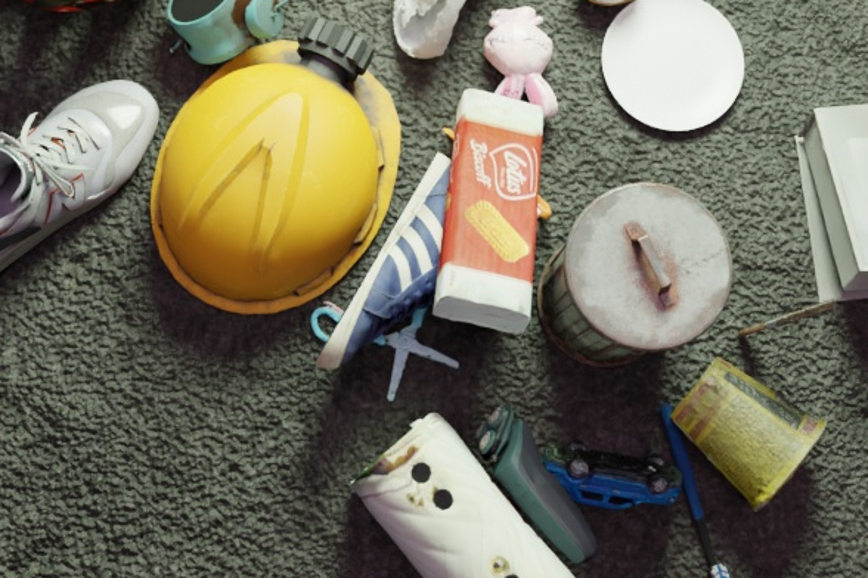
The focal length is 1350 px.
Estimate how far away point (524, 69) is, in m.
1.21
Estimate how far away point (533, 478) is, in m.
1.09
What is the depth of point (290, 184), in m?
1.08
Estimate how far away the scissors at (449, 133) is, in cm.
120.5
